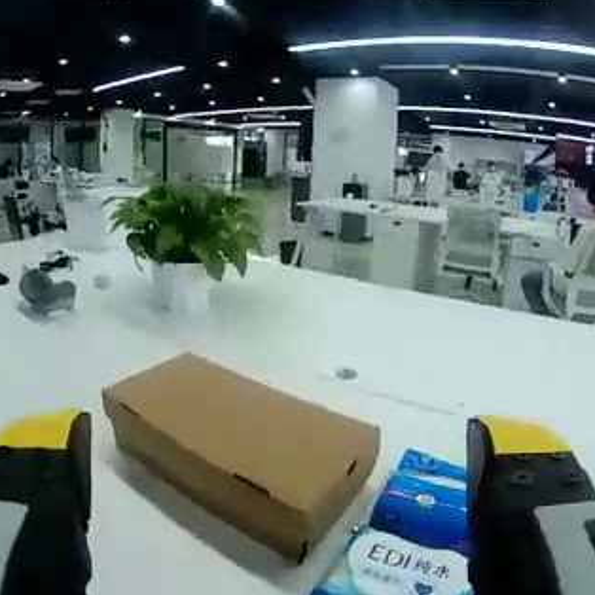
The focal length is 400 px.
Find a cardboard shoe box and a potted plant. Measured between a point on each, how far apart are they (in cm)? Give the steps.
Cardboard shoe box: at (277, 465), depth ≈ 33.4 cm
Potted plant: at (192, 228), depth ≈ 88.7 cm
Offset across the image ≈ 29.9 cm
Depth offset = 88.7 - 33.4 = 55.3 cm
Distance = √(offset across the image² + depth offset²) = √(29.9² + 55.3²) = 62.9 cm
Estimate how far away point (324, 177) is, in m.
6.00
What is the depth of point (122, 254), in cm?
147.3
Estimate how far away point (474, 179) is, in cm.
580.5
